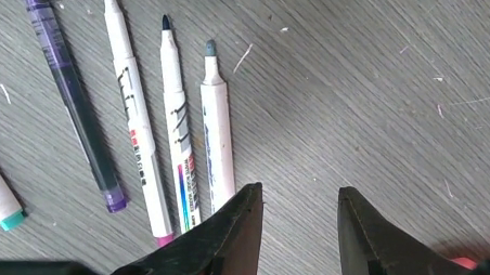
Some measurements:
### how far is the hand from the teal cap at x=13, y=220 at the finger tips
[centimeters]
approximately 15.8 cm

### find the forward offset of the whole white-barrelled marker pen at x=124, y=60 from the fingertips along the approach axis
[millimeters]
approximately 74 mm

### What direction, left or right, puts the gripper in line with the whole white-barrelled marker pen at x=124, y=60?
left

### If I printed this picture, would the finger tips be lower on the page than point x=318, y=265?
no

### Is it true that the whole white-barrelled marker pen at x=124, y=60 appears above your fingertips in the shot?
yes

